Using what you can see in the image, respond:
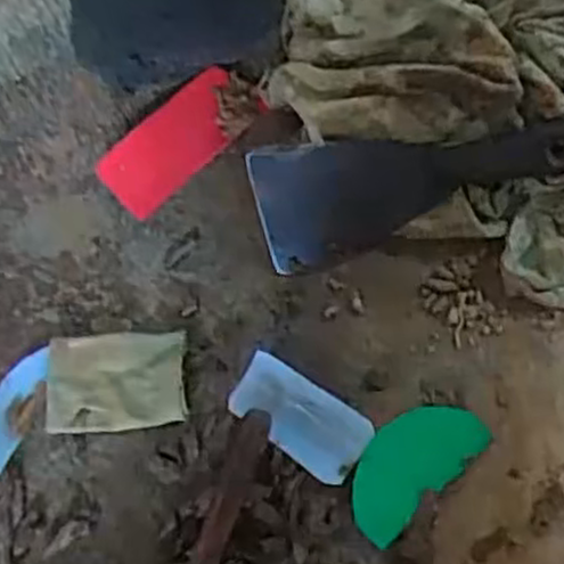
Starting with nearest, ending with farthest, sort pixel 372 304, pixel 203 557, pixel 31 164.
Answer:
pixel 203 557
pixel 372 304
pixel 31 164

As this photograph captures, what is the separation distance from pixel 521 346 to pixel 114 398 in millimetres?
226

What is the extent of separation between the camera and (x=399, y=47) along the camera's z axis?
0.466 metres

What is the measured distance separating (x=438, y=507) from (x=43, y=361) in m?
0.229

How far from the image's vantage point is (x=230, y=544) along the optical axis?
0.453 metres

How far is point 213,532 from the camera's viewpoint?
0.456m

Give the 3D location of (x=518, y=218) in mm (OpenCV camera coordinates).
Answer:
(137, -37, 502)

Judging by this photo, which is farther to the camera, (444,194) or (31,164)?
(31,164)

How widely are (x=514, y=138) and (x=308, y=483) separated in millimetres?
217

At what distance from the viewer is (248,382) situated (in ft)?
1.563

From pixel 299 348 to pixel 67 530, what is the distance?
0.502 ft

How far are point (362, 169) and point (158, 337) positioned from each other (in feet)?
0.483

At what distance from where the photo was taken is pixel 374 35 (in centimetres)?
46.2

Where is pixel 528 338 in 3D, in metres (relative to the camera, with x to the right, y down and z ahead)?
(0.137, 0.032, 0.483)

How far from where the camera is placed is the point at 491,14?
474mm

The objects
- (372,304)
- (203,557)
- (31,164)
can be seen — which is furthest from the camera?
(31,164)

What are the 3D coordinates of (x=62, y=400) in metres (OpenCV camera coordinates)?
(-0.119, 0.064, 0.493)

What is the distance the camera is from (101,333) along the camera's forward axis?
1.661ft

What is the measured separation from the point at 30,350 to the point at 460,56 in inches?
11.36

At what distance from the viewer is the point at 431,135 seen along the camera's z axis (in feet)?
1.618

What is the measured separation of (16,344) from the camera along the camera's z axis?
51.2 cm
